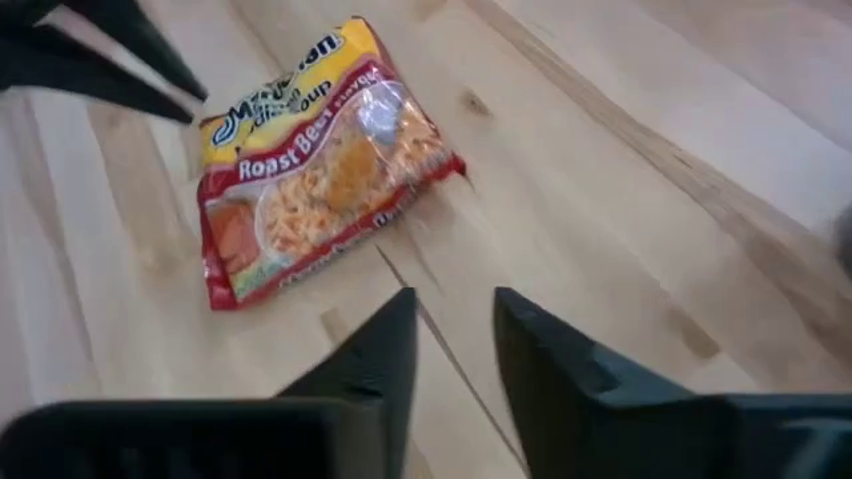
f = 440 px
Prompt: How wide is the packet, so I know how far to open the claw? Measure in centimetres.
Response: 12.9 cm.

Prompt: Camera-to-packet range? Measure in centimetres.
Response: 21.0 cm.

